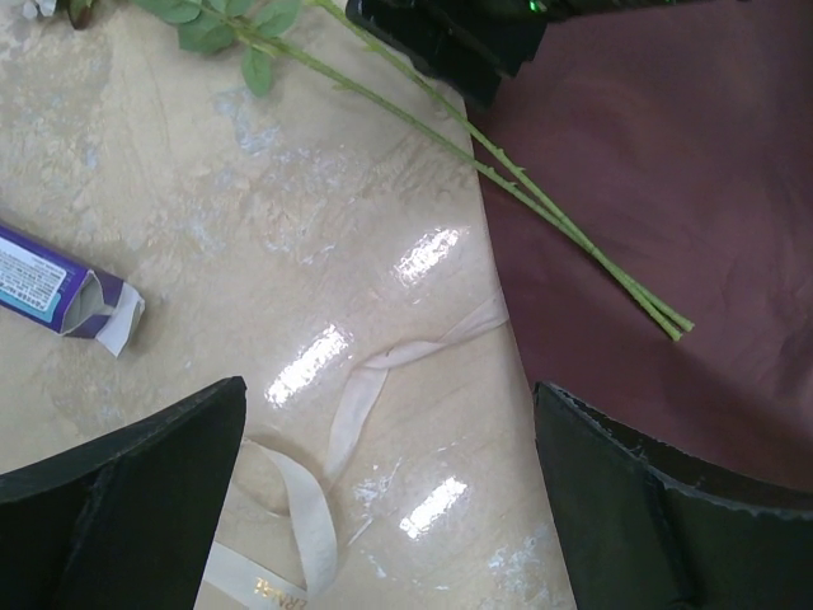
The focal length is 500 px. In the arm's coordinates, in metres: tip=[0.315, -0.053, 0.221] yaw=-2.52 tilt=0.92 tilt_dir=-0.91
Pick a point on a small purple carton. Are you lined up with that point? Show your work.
Small purple carton: pixel (60, 292)
Where the gripper would land, going straight down: (415, 364)
Error right in the image ~ -0.226 m
Error up in the image ~ 0.046 m
Image right, in the arm's axes = (cos(yaw), sin(yaw)) = (cos(-2.52), sin(-2.52)) = (-0.813, -0.582)
Image up, in the arm's axes = (-sin(yaw), cos(yaw)) = (0.582, -0.813)
Move = error right * image right + error up * image up = -0.226 * (-0.813, -0.582) + 0.046 * (0.582, -0.813) = (0.211, 0.094) m
Target = tip + move = (0.315, -0.053) + (0.211, 0.094) = (0.526, 0.041) m
Distance to move = sqrt(0.211**2 + 0.094**2) = 0.231 m
Lined up (within 0.02 m)? 0.231 >= 0.02, so no
